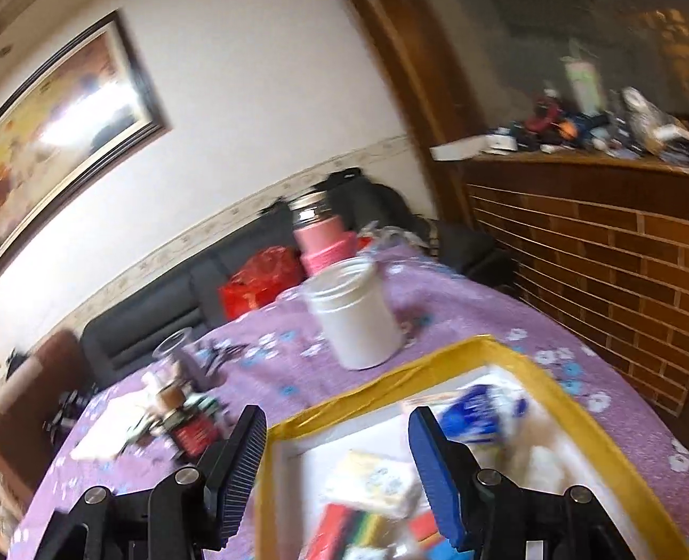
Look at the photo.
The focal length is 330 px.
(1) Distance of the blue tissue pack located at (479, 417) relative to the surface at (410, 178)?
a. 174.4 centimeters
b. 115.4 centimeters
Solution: a.
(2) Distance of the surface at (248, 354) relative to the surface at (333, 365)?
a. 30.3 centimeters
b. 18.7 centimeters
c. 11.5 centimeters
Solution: b.
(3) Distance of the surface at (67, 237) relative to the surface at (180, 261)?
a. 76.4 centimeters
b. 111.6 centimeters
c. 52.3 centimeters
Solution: a.
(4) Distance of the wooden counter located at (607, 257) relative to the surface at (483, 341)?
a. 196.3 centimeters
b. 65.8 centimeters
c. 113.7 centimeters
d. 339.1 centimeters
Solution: b.
